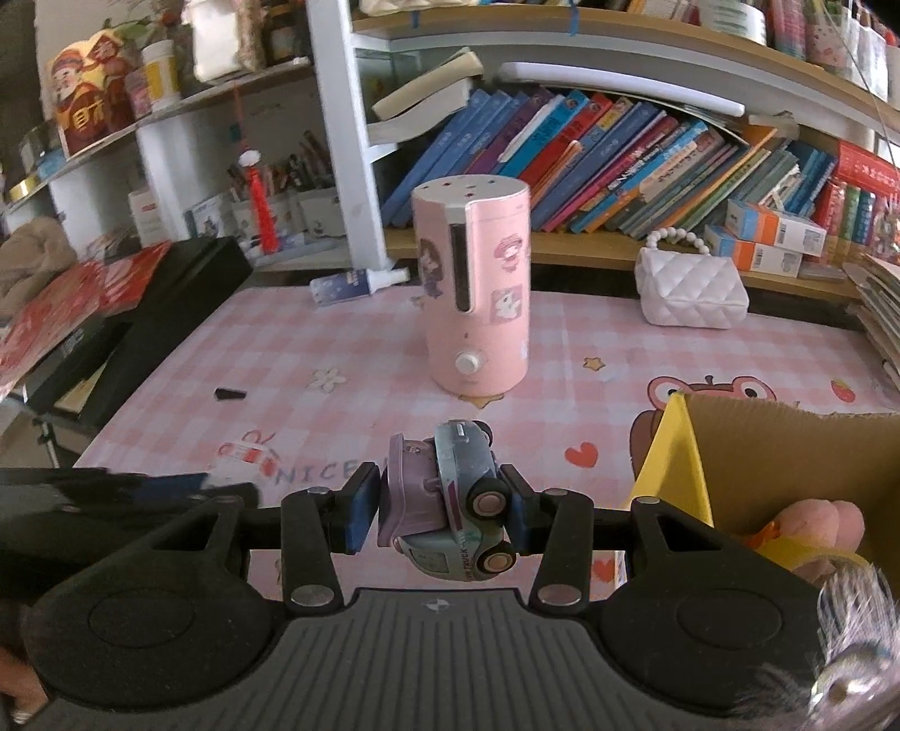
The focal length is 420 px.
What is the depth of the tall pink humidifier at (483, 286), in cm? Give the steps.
Real size ≈ 7.8 cm
Edge pixels: (422, 289), (530, 285)
Apparent size = √((530 − 422)² + (289 − 285)²) = 108 px
Distance = focal length × real size / apparent size = 420 × 7.8 / 108 = 30.3 cm
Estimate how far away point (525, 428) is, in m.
0.309
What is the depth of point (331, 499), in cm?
9.4
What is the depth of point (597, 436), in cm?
29.5
